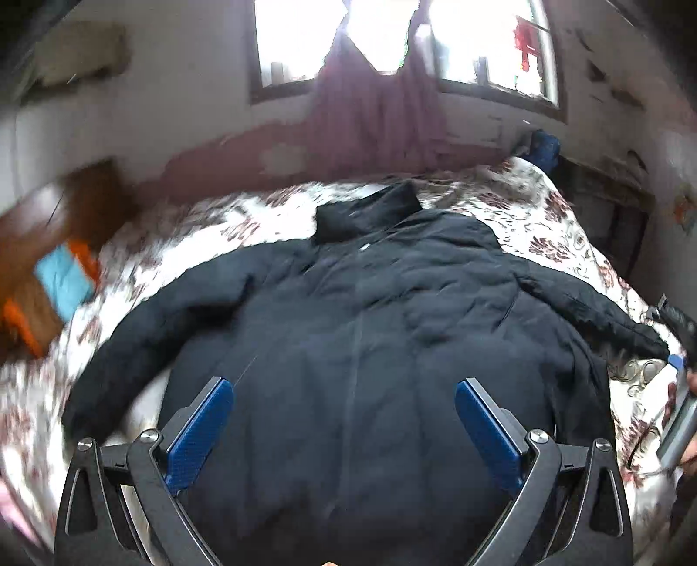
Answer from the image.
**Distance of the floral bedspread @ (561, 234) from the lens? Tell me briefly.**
655 mm or so.

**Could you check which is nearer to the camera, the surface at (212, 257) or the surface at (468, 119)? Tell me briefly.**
The surface at (212, 257) is closest.

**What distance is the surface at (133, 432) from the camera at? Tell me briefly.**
Somewhere near 221 mm.

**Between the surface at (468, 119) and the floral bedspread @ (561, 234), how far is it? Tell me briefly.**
They're about 803 mm apart.

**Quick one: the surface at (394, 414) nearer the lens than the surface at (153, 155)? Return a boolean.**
true

